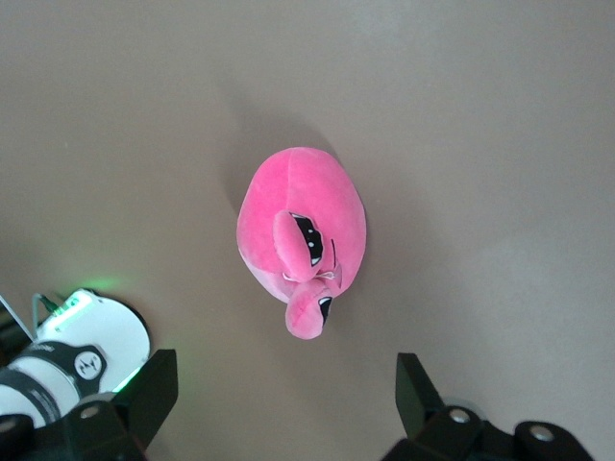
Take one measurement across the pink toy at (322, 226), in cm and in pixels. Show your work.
Real size ≈ 14.1 cm
Endpoints: (252, 272), (361, 202)
Apparent size = sqrt((361 - 252)^2 + (272 - 202)^2) = 130 px
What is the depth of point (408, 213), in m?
0.459
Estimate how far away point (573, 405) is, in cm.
50.1
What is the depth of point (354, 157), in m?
0.449
